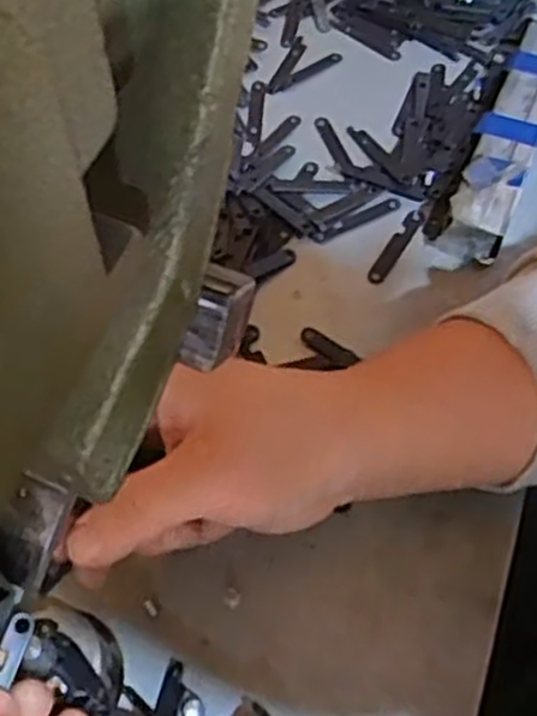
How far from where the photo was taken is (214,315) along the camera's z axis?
0.639 feet

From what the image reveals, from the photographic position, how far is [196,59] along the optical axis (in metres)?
0.16

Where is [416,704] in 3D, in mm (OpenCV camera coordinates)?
(54, 126, 350)

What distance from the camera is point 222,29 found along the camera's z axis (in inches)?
6.12

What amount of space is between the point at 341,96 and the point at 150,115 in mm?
355

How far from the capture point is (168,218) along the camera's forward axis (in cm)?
17.3

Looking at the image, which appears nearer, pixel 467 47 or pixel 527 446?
pixel 527 446

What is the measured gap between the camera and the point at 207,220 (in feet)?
0.59

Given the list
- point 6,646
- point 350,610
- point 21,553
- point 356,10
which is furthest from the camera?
point 356,10

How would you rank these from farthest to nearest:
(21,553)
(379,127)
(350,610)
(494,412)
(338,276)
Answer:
(379,127) > (338,276) > (350,610) > (494,412) > (21,553)

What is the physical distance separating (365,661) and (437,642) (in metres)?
0.03

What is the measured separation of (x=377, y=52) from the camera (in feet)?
1.71

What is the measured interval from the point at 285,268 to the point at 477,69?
191 millimetres

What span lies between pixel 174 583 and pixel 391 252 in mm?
195

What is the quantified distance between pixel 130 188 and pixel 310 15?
0.41 meters

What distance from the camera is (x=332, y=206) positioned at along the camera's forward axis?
454 mm

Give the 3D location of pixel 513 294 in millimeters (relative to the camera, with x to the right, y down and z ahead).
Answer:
(98, -27, 352)

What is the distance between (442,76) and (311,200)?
13.0 centimetres

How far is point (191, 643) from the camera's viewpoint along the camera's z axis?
35.7 cm

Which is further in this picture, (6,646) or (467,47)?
(467,47)

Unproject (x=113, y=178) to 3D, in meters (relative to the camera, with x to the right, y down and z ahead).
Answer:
(-0.033, -0.038, 0.174)

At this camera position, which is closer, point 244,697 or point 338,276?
point 244,697

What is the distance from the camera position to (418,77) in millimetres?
504
